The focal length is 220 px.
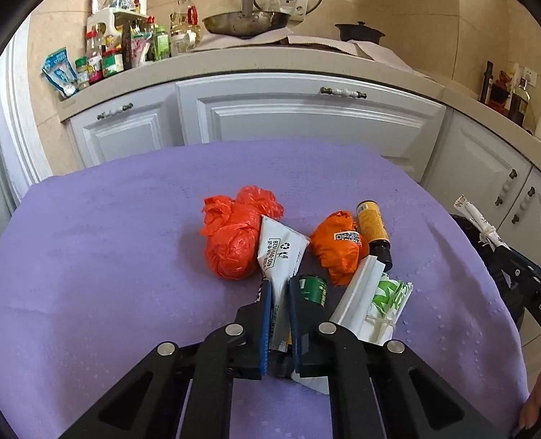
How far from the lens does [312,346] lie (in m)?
0.07

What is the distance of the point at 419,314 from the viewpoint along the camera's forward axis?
127mm

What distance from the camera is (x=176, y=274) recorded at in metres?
0.16

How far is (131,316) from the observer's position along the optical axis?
129 millimetres

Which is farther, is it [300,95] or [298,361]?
[300,95]

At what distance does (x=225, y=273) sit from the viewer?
14.6cm

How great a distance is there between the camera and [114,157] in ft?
1.70

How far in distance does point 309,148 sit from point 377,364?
0.31 metres

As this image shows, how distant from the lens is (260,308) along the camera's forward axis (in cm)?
9.3

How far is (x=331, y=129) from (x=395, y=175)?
29.0cm

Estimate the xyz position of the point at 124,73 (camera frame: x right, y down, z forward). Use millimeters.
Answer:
(-366, -369, 367)

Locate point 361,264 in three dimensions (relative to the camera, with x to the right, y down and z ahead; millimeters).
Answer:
(58, 29, 131)

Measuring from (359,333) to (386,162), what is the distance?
0.30 metres

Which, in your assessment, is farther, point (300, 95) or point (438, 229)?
point (300, 95)

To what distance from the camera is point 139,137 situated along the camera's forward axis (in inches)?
19.67

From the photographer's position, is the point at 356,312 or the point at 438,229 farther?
the point at 438,229

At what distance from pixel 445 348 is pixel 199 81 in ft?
1.90

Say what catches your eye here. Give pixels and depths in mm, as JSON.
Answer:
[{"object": "white squeeze tube", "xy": [279, 254], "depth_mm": 135}, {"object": "white-and-green packet", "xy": [383, 303], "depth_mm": 116}, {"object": "red plastic bag", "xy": [233, 234], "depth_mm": 140}, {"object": "yellow-labelled bottle", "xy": [373, 229], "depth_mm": 172}, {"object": "orange wrapper", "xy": [340, 245], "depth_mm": 141}, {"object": "purple table", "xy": [114, 249], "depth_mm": 176}]
